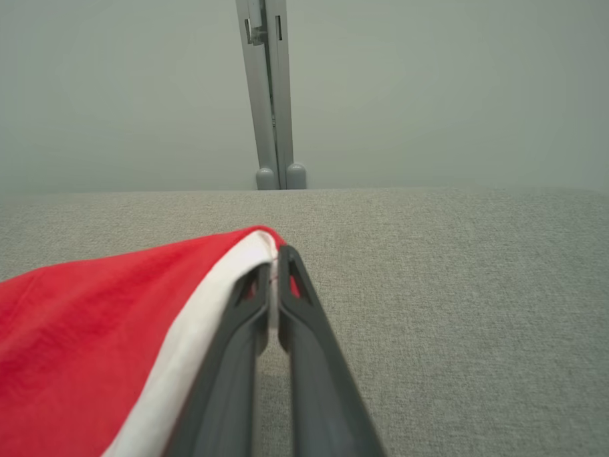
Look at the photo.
Which has the larger distance to the camera, the point at column 396, row 87 or the point at column 480, row 388?
Answer: the point at column 396, row 87
Which object, the point at column 243, row 101 or the point at column 218, row 11, has more distance to the camera?
Answer: the point at column 243, row 101
Estimate the distance between the camera and the point at column 480, row 90.
Answer: 54.8 centimetres
From where this photo was taken, how far away is the point at column 245, row 146?
Answer: 60.9 centimetres
Roughly how far is the point at column 245, row 146 from the point at column 371, row 316 in the actual scene?
Answer: 46.7 centimetres
For this image, determine the depth of the point at column 371, row 316.
Answer: 22.2 centimetres
